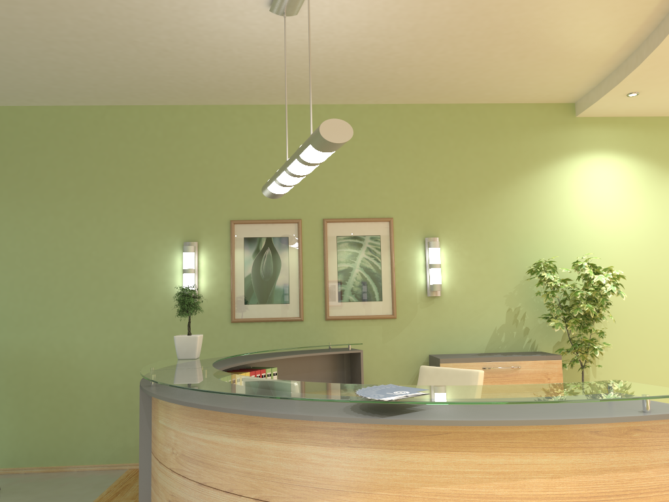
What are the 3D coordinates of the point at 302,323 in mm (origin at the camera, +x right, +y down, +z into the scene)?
(-308, 708, 5631)

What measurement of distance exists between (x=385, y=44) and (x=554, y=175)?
2450 mm

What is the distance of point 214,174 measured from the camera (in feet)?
18.8

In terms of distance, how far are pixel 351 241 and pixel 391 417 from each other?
382 cm

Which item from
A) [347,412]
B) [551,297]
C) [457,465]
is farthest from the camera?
[551,297]

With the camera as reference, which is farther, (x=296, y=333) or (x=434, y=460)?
(x=296, y=333)

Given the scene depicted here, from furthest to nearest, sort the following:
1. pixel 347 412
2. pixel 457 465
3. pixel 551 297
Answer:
pixel 551 297, pixel 347 412, pixel 457 465

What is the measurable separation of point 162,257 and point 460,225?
2955 mm

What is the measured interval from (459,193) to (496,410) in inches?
158

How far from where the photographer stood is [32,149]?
5657mm

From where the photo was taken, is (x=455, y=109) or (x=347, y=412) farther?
(x=455, y=109)

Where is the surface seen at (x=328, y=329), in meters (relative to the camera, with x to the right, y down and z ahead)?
(-0.05, 0.76, 5.64)

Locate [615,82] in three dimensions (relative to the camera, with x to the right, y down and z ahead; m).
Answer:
(2.50, -1.50, 5.16)

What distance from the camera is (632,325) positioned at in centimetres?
580

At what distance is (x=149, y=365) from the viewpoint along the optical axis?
3445 millimetres

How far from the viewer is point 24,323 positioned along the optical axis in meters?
5.49

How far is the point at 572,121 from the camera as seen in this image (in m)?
5.98

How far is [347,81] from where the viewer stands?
5.28 meters

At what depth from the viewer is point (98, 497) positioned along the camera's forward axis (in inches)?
181

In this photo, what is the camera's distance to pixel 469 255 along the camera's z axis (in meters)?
5.78

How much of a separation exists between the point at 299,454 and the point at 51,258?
14.3ft

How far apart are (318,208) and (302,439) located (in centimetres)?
378
